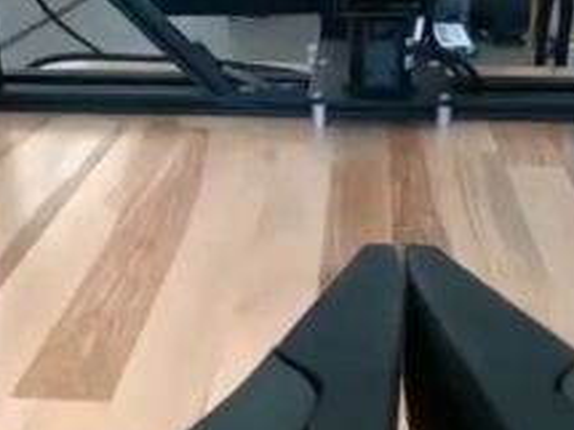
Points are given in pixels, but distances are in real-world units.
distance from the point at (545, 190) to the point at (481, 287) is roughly 537 mm
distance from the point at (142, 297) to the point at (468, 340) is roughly 410 mm
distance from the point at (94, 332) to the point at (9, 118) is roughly 367 mm
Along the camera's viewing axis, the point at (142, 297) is 478 mm out.
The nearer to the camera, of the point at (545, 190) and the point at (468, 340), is the point at (468, 340).
